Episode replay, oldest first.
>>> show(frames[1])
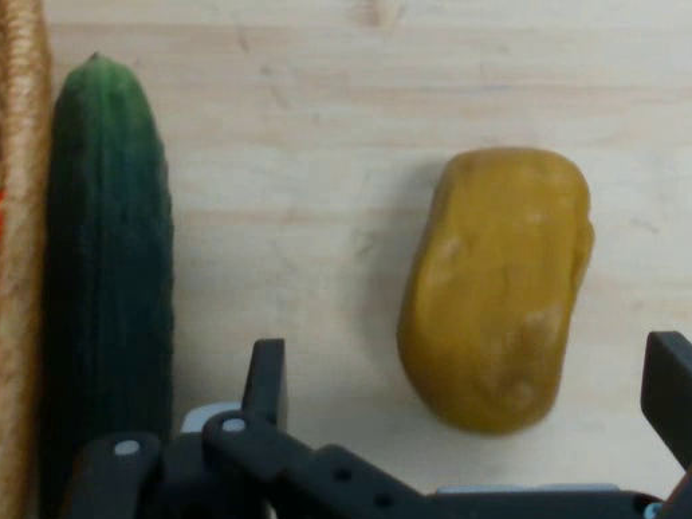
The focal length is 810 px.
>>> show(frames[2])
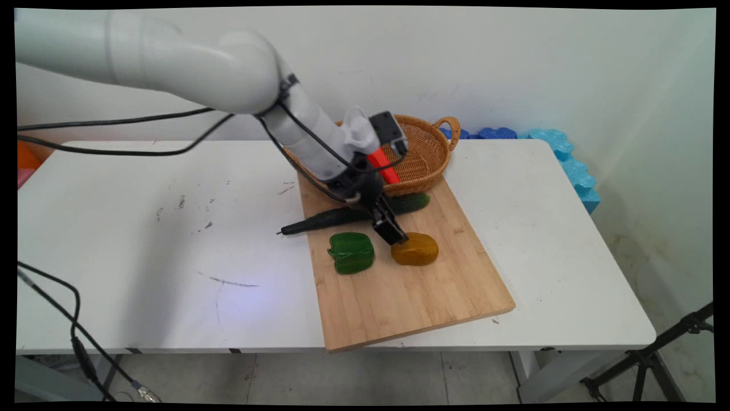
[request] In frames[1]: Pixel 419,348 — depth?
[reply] 226mm.
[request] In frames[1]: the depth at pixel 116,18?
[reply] 279mm.
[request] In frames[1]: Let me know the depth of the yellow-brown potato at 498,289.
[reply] 221mm.
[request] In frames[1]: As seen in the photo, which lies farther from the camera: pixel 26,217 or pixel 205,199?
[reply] Pixel 205,199.
